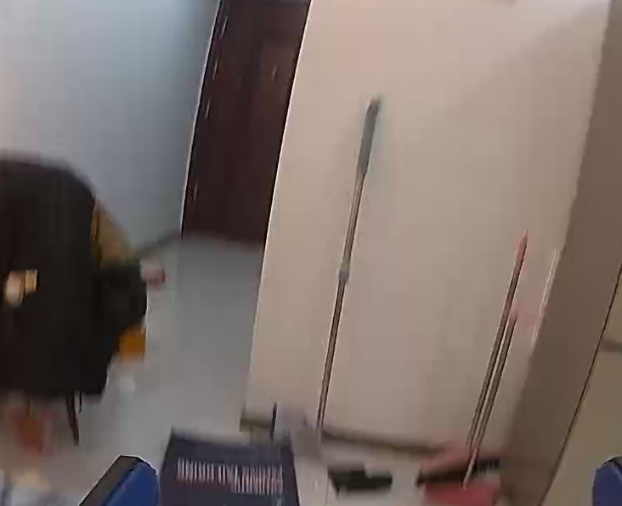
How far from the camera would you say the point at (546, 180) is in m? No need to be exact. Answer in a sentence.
The depth of the point at (546, 180) is 1.5m.

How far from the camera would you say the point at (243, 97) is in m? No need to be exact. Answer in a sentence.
The depth of the point at (243, 97) is 4.2m.

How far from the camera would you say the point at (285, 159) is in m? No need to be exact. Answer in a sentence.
The depth of the point at (285, 159) is 1.6m.

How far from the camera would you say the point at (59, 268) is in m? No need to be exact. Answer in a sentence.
The depth of the point at (59, 268) is 1.3m.

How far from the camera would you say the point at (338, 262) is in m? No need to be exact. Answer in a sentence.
The depth of the point at (338, 262) is 1.6m.

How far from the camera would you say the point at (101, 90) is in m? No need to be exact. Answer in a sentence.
The depth of the point at (101, 90) is 2.7m.

